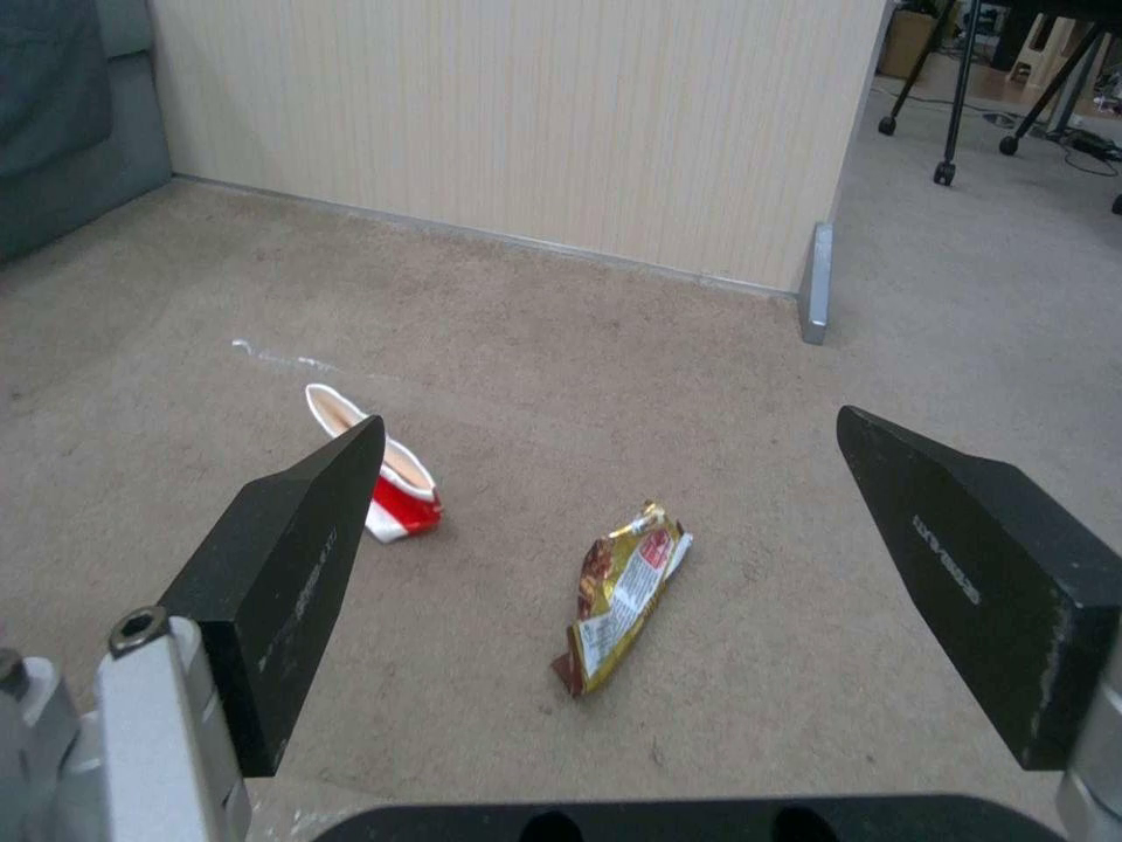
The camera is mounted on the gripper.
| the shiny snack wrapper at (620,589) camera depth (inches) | 21 |
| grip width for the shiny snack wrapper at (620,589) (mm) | 69 |
